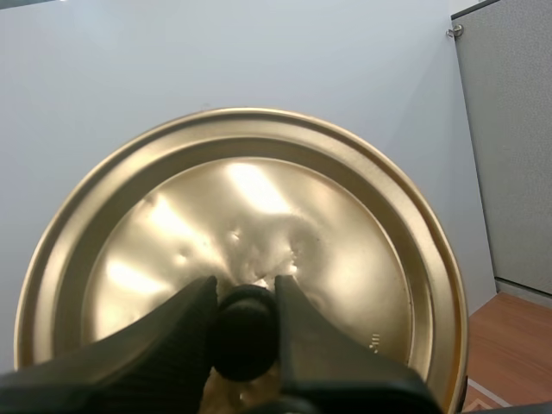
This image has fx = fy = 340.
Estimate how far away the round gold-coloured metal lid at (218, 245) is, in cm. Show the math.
Physical size ≈ 16.2 cm
Opposite edges: (48, 228), (457, 269)
Size in the image = √((457 - 48)² + (269 - 228)²) = 411 px
Distance from the camera = focal length · physical size / size in the image = 340 · 16.2 / 411 = 13.4 cm
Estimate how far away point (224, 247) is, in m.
0.14
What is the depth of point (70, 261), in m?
0.13
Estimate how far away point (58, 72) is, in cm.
37.9
